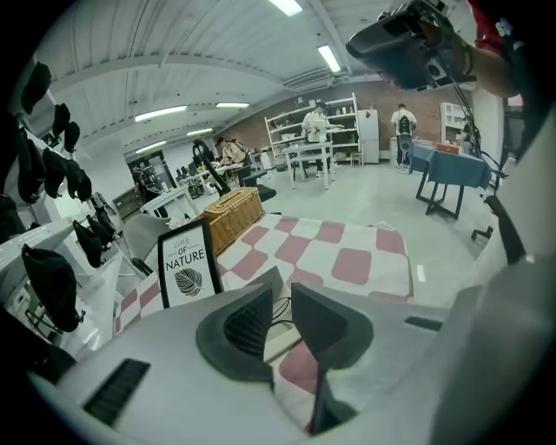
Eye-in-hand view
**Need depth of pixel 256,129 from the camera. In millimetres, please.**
4509

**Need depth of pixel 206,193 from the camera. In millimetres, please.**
4035

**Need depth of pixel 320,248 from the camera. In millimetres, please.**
291

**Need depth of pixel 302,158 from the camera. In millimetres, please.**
2205

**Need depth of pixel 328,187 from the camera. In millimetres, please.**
2309

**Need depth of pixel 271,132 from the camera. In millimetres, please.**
4196

